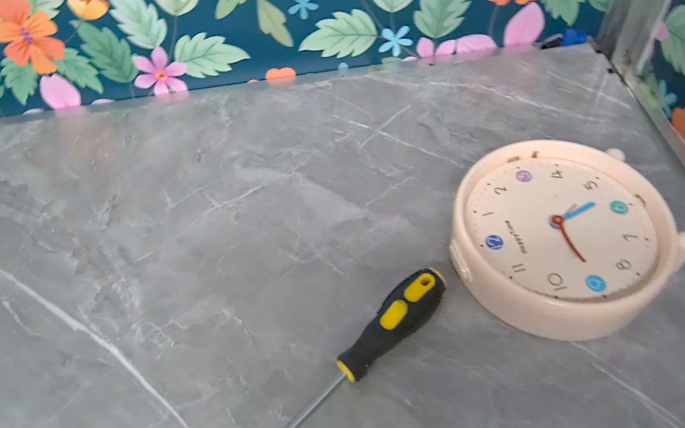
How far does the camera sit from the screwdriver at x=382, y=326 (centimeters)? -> 29.3
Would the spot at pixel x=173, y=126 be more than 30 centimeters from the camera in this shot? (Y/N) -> Y
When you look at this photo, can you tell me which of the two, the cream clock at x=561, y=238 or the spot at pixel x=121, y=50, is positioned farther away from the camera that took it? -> spot at pixel x=121, y=50
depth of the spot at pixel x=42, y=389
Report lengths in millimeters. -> 303
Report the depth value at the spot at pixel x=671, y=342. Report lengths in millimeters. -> 297
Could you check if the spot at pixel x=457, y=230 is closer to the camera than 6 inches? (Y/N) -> N
